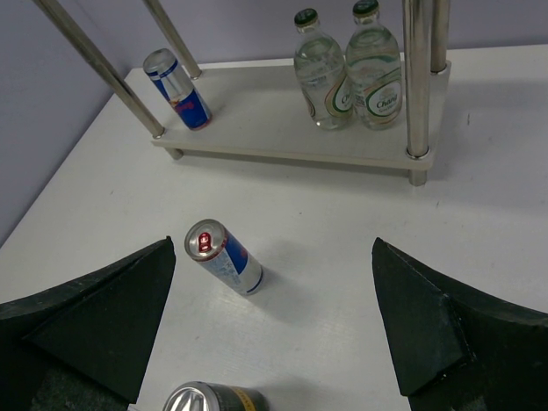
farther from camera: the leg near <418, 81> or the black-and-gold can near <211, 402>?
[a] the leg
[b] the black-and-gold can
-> a
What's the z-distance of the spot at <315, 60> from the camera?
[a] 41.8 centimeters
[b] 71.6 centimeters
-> a
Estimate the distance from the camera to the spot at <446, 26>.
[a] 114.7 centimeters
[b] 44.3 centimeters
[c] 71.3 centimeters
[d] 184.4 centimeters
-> b
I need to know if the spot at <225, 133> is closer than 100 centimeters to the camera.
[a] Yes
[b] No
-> a
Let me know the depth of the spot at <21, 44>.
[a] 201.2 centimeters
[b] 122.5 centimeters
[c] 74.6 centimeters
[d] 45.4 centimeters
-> c
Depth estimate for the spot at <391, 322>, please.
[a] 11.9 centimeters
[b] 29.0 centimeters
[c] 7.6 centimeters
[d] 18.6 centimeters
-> a
